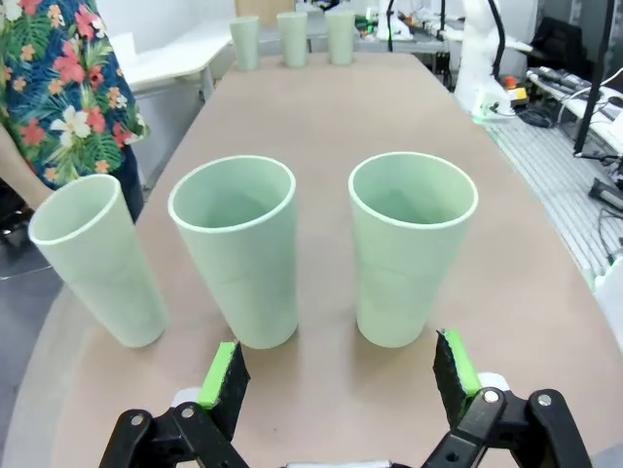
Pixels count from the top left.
Please tell me whether the spot at 443,22 or the spot at 213,445 is farther from the camera. the spot at 443,22
Distance to the spot at 32,361 exceeds distance to the spot at 494,64 by how much? Give it in millimetres. about 382 millimeters
Taking 2000 millimeters as the threshold, is the spot at 293,58 beyond it from the camera? Answer yes or no. no
